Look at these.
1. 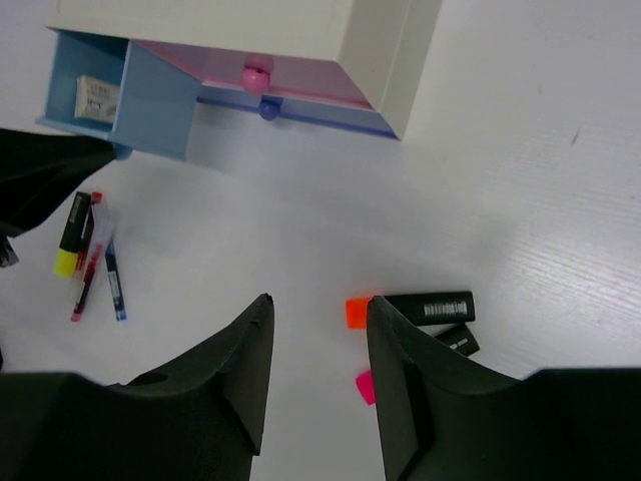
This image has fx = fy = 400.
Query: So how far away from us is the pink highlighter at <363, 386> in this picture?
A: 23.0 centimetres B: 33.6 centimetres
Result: B
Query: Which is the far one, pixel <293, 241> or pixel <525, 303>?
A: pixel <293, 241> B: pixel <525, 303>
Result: A
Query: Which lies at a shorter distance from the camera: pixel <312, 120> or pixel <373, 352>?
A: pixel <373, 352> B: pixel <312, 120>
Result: A
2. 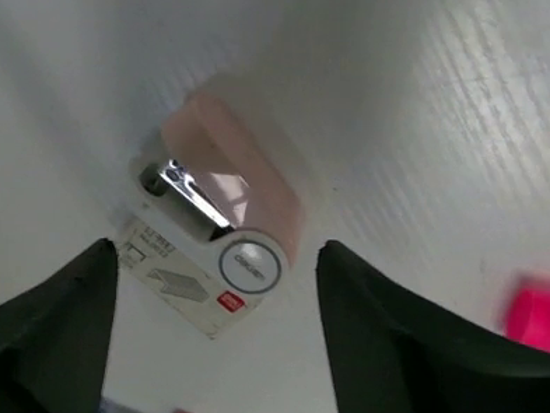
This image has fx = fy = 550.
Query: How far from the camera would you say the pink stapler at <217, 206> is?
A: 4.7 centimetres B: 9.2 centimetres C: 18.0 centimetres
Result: C
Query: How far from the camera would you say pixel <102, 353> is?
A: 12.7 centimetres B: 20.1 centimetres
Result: A
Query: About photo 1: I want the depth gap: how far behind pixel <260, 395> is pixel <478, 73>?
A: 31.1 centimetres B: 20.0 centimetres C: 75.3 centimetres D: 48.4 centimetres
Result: B
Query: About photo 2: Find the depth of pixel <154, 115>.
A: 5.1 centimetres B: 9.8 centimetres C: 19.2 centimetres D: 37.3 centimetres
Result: C
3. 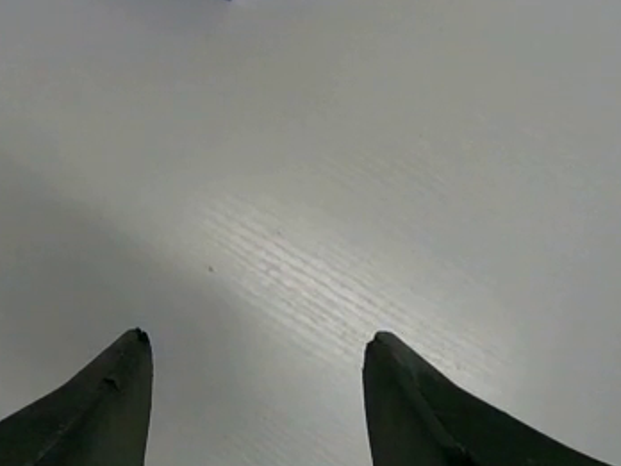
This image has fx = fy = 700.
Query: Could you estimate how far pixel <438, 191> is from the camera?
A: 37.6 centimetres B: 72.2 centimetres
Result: A
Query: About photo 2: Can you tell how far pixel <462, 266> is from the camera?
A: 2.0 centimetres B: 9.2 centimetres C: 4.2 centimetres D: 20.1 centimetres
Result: D
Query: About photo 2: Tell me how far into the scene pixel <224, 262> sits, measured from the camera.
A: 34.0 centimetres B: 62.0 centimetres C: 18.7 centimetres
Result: C
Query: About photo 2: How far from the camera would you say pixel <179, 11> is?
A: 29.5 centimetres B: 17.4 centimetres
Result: B
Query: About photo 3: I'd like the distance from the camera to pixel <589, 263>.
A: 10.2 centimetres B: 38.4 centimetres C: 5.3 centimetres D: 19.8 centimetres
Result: B
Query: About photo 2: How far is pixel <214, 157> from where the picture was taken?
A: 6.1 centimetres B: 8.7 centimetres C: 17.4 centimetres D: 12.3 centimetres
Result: C
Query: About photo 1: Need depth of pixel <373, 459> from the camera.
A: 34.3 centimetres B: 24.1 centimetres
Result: A
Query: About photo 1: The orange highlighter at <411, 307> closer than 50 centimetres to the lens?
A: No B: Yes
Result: B
